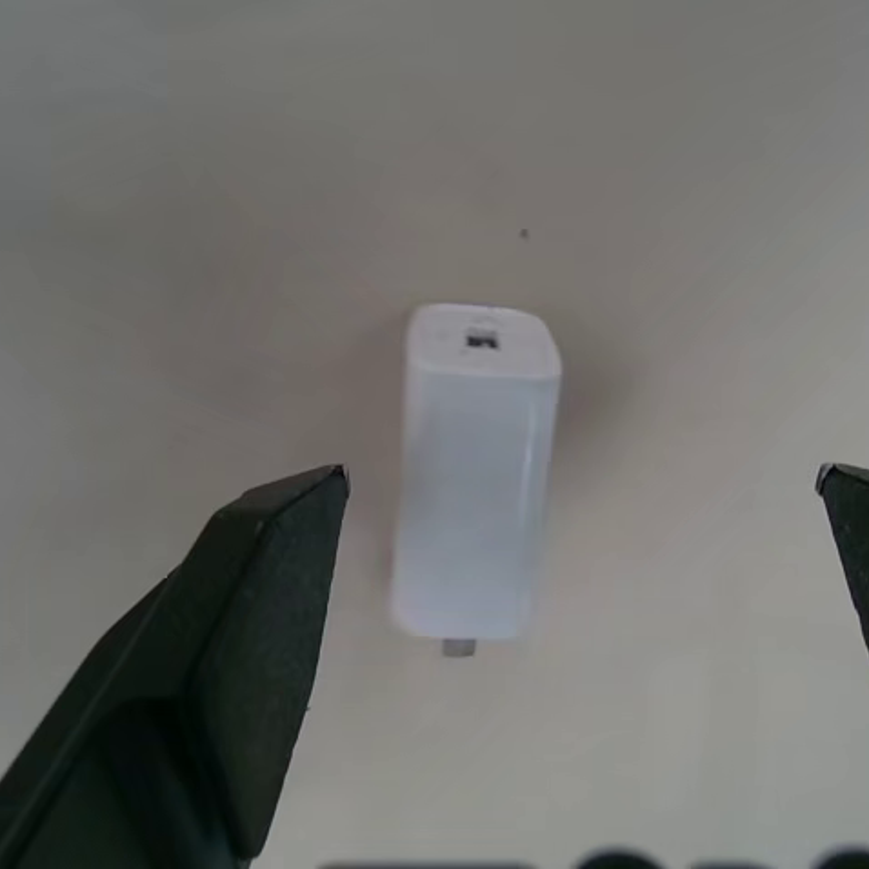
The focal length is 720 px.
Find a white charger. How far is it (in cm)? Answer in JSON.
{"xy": [471, 473], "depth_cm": 10.8}
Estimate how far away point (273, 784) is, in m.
0.07
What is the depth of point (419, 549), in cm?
11.3
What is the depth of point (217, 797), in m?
0.06
